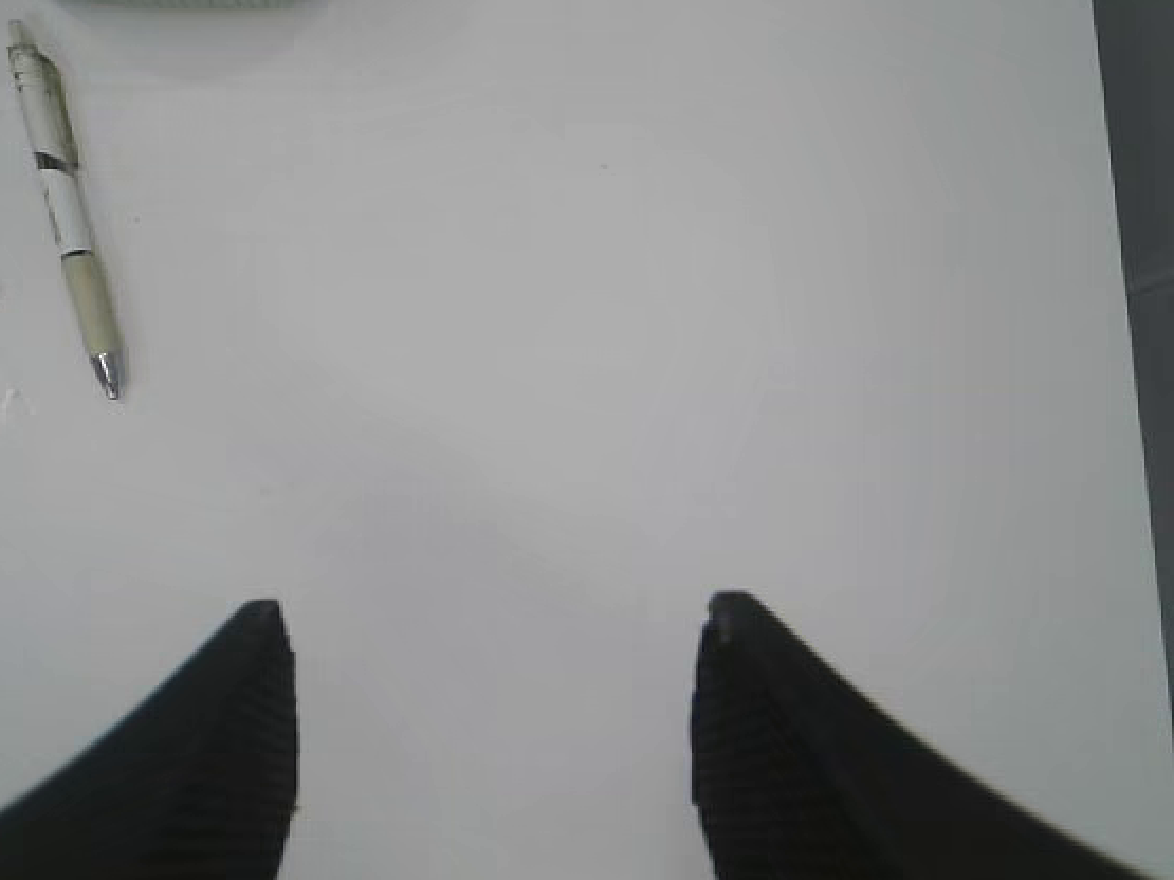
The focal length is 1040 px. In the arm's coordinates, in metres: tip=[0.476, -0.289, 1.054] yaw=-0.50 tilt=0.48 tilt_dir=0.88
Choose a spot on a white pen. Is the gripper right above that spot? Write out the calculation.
White pen: pixel (34, 68)
Spot straight below the gripper: (407, 509)
Error right in the picture ≈ -0.138 m
Error up in the picture ≈ 0.167 m
Picture right, in the arm's axes = (cos(yaw), sin(yaw)) = (cos(-0.50), sin(-0.50)) = (0.878, -0.479)
Picture up, in the arm's axes = (-sin(yaw), cos(yaw)) = (0.479, 0.878)
Move = error right × picture right + error up × picture up = -0.138 × (0.878, -0.479) + 0.167 × (0.479, 0.878) = (-0.041, 0.213) m
New position = tip + move = (0.476, -0.289) + (-0.041, 0.213) = (0.435, -0.076) m
Length of the move = √((-0.041)² + 0.213²) = 0.217 m
Lined up (within 0.02 m)? 0.217 ≥ 0.02, so no
